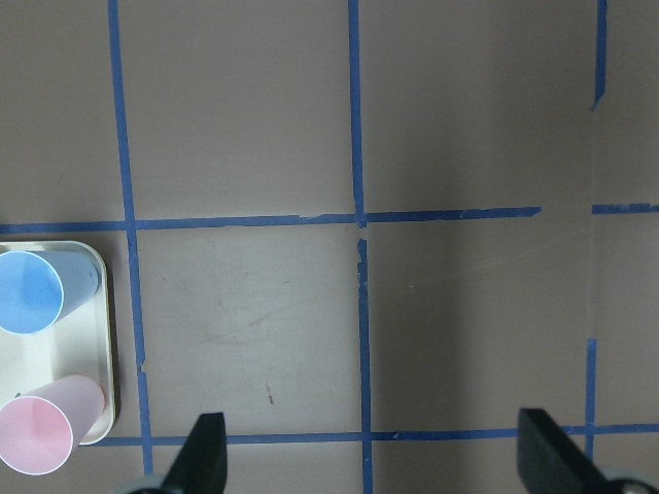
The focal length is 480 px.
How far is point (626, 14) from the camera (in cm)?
46.8
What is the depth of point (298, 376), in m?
0.513
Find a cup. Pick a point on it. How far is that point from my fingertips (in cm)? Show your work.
Where the fingertips would meet: pixel (369, 420), depth ~ 16.0 cm
Cup: pixel (44, 422), depth ~ 48.8 cm
Forward = object depth - fingertip depth = 48.8 - 16.0 = 32.8 cm
Right of the fingertips ~ -30.8 cm
Down from the fingertips ~ 12.1 cm
Total distance = sqrt(forward**2 + right**2 + down**2) = sqrt(32.8**2 + (-30.8)**2 + 12.1**2) = 46.6 cm
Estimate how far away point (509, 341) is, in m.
0.505
